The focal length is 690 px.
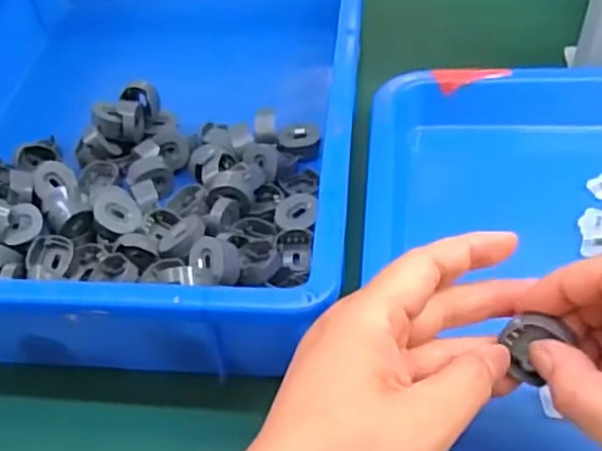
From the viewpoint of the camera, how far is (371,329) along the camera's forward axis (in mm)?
248

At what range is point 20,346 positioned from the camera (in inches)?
13.55

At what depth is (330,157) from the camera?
0.361 m

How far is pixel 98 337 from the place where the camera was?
331 mm

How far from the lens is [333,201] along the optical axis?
0.345 m

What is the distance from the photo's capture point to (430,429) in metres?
0.237

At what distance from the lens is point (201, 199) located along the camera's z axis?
421 millimetres

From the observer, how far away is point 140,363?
0.342 m

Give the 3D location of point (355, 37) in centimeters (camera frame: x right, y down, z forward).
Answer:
(3.2, -11.5, 46.0)

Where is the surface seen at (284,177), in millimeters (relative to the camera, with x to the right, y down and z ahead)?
(-12, -28, 439)

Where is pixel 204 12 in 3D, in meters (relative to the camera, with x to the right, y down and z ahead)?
(-0.087, -0.183, 0.635)

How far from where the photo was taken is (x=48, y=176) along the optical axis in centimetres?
43.0
